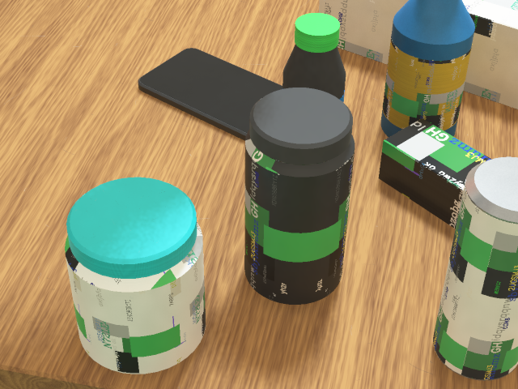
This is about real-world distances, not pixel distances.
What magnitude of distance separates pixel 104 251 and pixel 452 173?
10.50 inches

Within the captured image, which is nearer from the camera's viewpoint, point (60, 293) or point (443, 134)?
point (60, 293)

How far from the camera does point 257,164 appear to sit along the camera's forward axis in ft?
1.730

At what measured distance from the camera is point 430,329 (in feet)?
1.904

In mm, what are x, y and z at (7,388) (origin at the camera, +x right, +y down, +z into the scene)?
(-155, 119, 566)

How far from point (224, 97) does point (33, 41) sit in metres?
0.202

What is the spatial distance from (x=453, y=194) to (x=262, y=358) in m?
0.182

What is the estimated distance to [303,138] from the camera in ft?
1.680

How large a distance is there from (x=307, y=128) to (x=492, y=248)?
121mm

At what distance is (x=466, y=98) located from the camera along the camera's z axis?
0.775 m

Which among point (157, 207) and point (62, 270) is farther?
point (62, 270)

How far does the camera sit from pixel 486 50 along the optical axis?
74.9 cm

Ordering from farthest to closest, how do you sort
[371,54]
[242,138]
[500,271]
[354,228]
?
[371,54], [242,138], [354,228], [500,271]

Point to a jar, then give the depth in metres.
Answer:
(297,194), 0.526 metres

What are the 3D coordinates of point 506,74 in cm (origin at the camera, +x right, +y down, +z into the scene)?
(20.2, -9.7, 75.1)

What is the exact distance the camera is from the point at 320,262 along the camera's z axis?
56.6 cm

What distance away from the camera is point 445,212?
651 mm

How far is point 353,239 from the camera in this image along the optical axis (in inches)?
25.28
